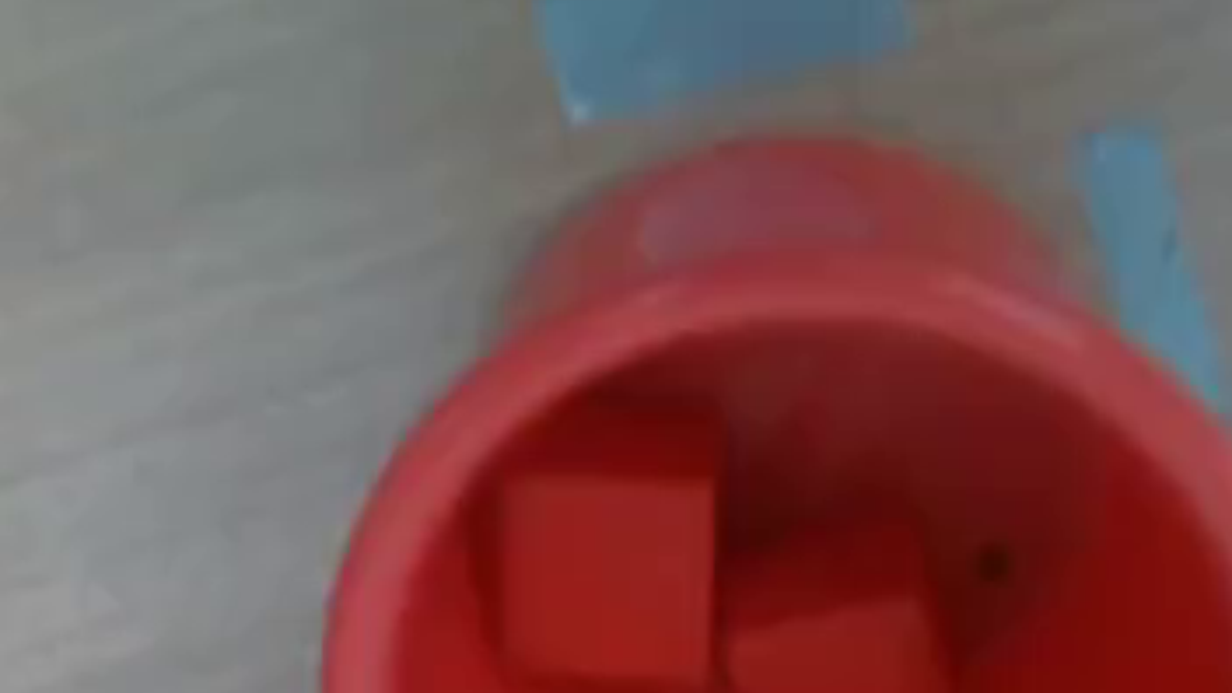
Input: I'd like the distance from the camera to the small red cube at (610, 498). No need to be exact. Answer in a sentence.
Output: The distance from the camera to the small red cube at (610, 498) is 10 in.
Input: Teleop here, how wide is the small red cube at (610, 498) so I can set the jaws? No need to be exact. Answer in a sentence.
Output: The true width of the small red cube at (610, 498) is 1 in.
